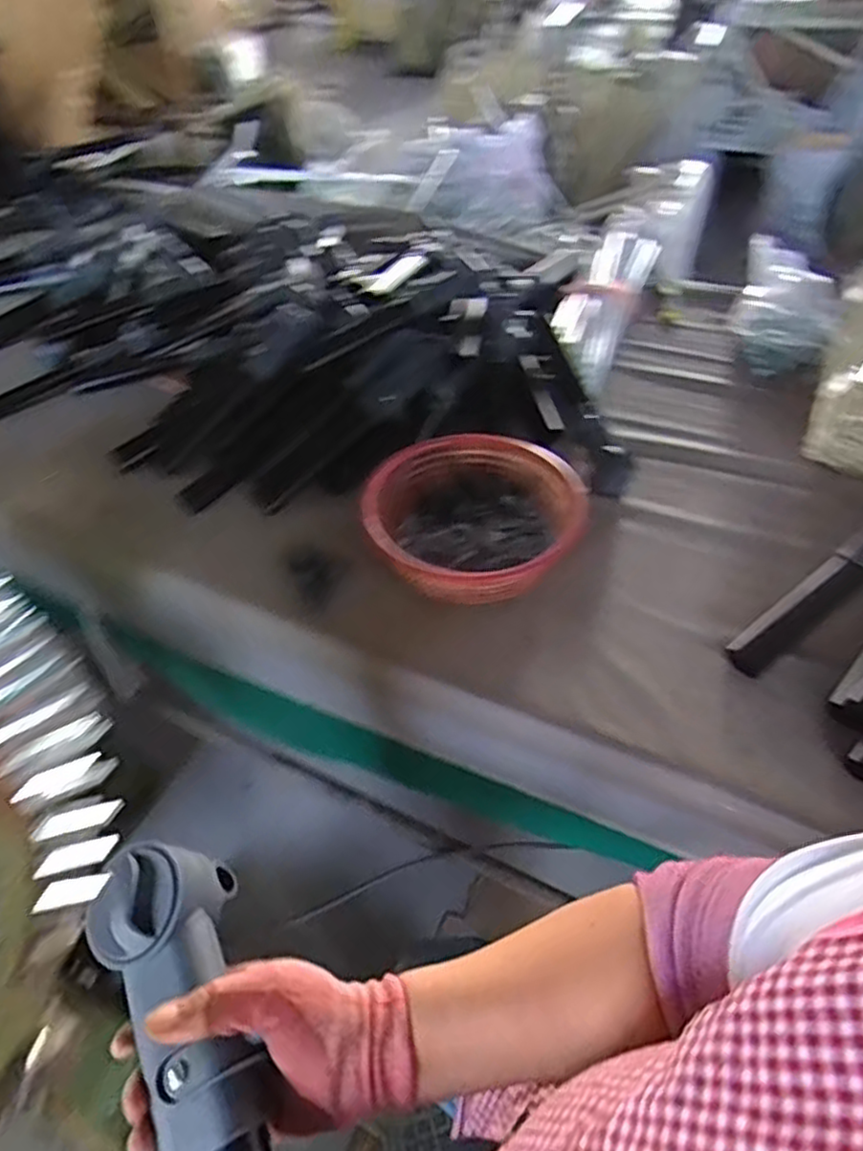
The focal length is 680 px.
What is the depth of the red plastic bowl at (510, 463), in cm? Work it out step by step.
Edges: (360, 515), (588, 515)
Actual size: about 32.8 cm
Size in pixels = 588 - 360 = 228 px
Distance = focal length * actual size / size in pixels = 680 * 32.8 / 228 = 97.8 cm
